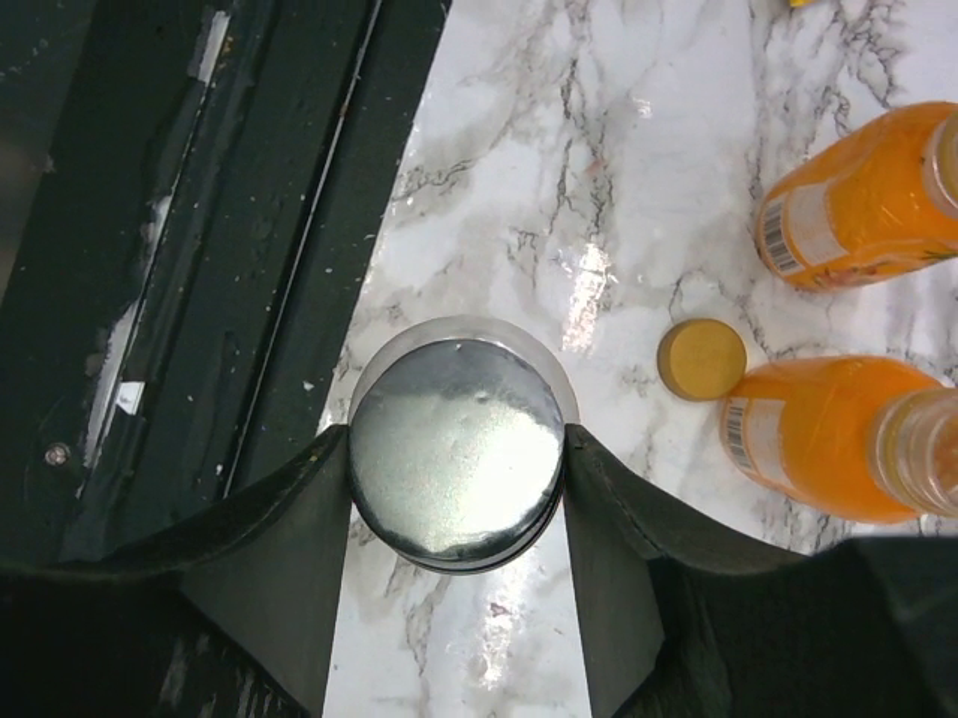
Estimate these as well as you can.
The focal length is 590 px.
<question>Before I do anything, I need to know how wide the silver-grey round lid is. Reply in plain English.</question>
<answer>It measures about 4.7 cm.</answer>
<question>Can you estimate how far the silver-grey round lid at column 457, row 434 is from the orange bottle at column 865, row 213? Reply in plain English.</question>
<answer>Somewhere around 18.3 cm.</answer>
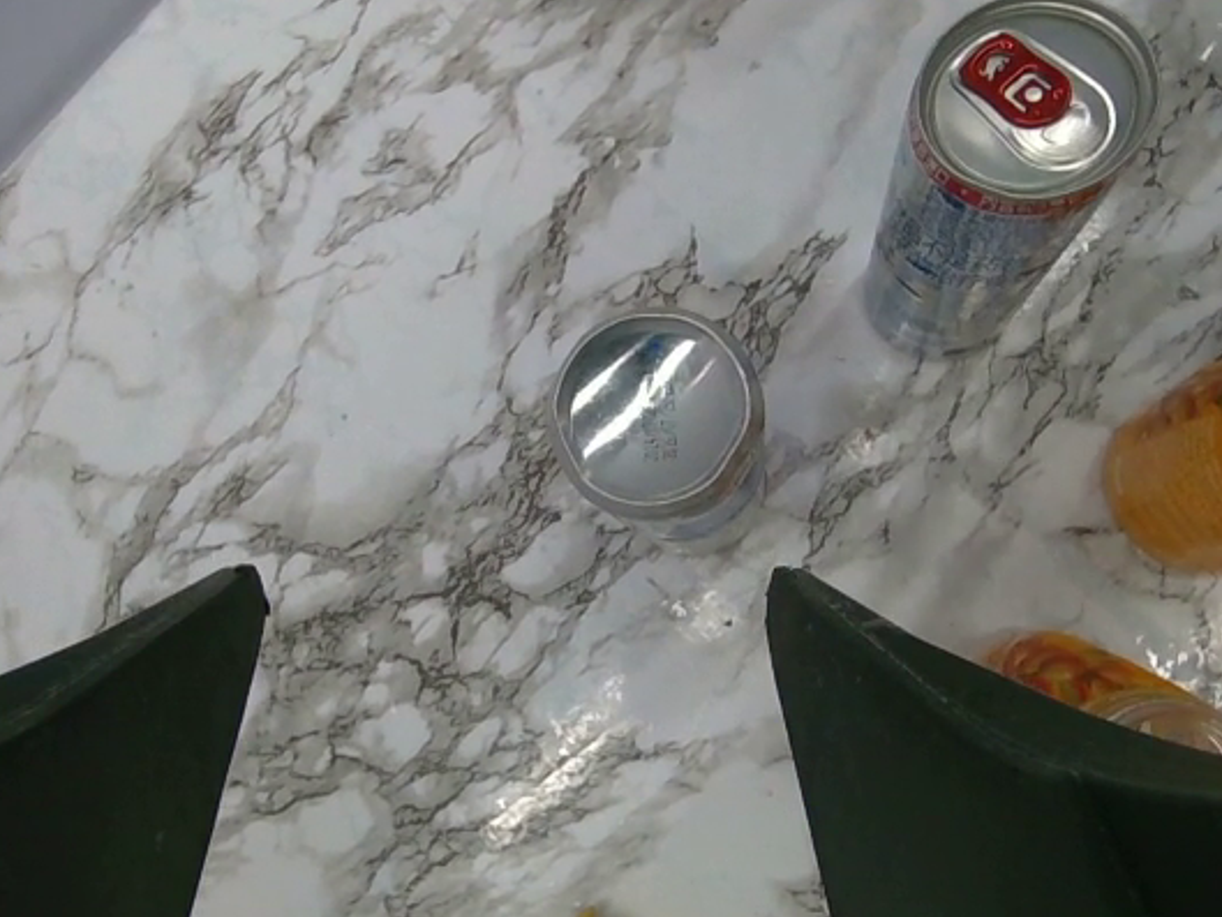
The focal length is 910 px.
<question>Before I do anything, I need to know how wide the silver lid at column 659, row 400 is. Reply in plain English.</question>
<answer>It measures about 5.0 cm.</answer>
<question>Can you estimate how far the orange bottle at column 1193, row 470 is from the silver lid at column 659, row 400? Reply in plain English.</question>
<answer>Somewhere around 15.7 cm.</answer>
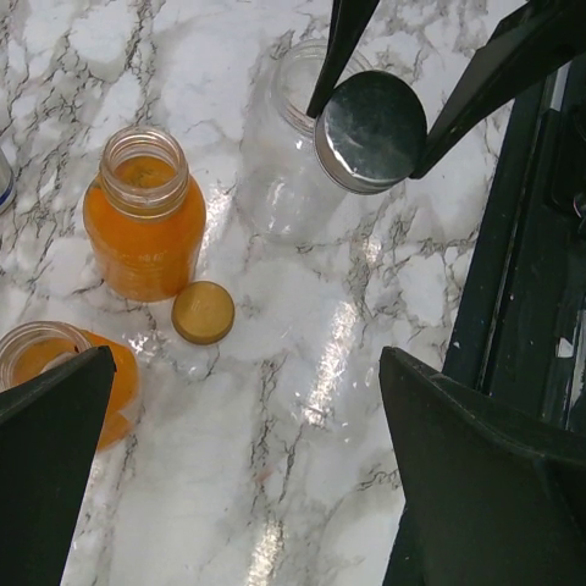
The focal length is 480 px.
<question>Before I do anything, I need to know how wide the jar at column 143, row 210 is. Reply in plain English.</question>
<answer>It measures about 6.1 cm.</answer>
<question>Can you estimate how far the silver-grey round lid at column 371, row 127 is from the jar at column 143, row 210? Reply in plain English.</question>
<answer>Somewhere around 10.8 cm.</answer>
